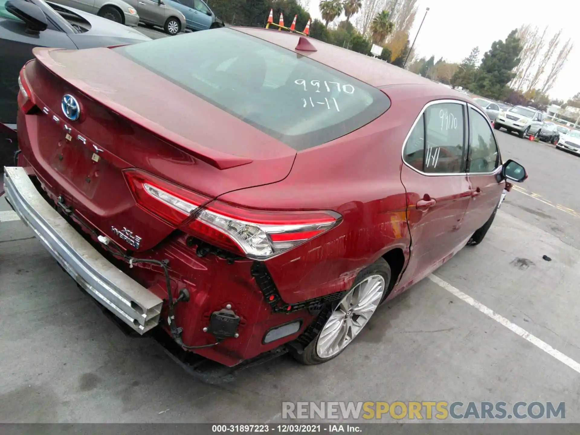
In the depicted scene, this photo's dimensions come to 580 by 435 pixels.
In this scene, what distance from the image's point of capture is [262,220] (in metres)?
1.72

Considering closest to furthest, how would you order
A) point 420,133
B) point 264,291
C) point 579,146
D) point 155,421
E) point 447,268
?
point 264,291
point 155,421
point 420,133
point 447,268
point 579,146

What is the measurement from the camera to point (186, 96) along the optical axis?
7.47ft

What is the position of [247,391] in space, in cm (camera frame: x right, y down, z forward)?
(-25, 102, 253)

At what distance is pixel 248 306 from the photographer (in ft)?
6.16

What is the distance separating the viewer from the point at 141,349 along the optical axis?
8.53 feet

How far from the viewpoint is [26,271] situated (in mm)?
2986

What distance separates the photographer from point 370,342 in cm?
329

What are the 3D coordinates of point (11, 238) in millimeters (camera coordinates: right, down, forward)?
(-2130, 158, 3293)

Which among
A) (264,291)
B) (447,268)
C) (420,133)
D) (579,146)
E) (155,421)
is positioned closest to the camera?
(264,291)

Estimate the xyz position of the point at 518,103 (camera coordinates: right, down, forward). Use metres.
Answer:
(34.46, -17.17, 64.88)

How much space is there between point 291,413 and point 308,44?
7.83ft

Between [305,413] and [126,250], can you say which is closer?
[126,250]

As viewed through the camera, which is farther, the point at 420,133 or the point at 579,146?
the point at 579,146

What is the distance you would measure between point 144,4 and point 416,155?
45.2 ft

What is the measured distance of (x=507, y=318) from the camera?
4164 millimetres

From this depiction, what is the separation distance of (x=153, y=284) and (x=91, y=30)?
4.19 m

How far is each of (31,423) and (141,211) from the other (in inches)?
46.8

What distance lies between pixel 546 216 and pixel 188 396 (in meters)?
7.84

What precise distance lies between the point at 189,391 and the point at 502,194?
427cm

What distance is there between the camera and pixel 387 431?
2561 mm

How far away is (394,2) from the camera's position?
74.8 metres

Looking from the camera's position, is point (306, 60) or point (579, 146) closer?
point (306, 60)
